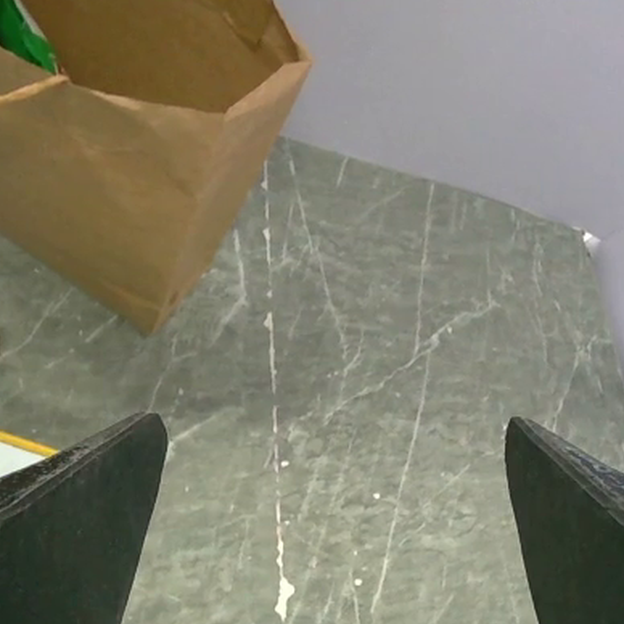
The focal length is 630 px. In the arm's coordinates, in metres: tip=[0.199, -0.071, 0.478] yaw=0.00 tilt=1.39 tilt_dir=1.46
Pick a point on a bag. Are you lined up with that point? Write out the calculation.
Bag: pixel (119, 164)
Where the gripper would land if lowered vertically: (81, 609)
Offset right in the picture ≈ -0.059 m (as if seen from straight overhead; perspective puts the point's pixel right of the landing spot)
Offset up in the picture ≈ 0.252 m
Picture right, in the arm's axes = (cos(yaw), sin(yaw)) = (cos(0.00), sin(0.00)) = (1.000, 0.000)
Picture up, in the arm's axes = (-sin(yaw), cos(yaw)) = (0.000, 1.000)
Move = offset right * picture right + offset up * picture up = -0.059 * (1.000, 0.000) + 0.252 * (0.000, 1.000) = (-0.059, 0.252) m
New position = tip + move = (0.199, -0.071) + (-0.059, 0.252) = (0.140, 0.181) m
Length of the move = sqrt((-0.059)^2 + 0.252^2) = 0.259 m
Lined up (within 0.02 m)? 0.259 >= 0.02, so no
